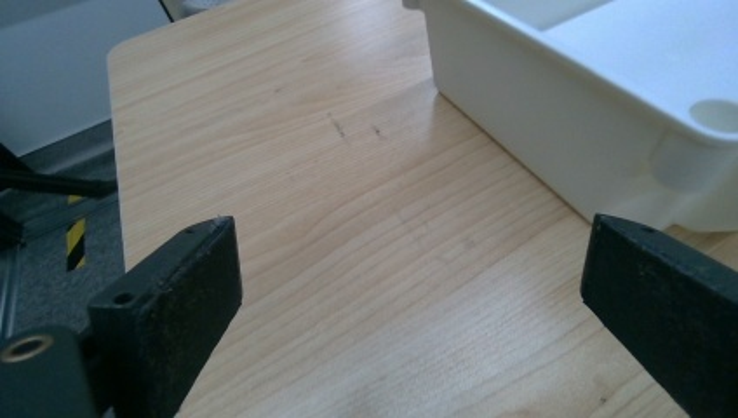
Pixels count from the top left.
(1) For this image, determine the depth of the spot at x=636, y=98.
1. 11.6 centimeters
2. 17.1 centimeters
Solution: 1.
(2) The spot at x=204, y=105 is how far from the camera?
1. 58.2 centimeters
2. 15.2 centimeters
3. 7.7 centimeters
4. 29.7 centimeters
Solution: 4.
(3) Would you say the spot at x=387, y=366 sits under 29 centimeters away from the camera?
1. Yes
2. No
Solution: 1.
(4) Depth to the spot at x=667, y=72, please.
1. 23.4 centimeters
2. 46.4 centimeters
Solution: 1.
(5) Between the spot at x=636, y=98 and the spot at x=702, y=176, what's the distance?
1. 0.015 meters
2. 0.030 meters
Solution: 2.
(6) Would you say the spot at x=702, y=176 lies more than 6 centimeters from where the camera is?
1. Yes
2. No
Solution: 1.
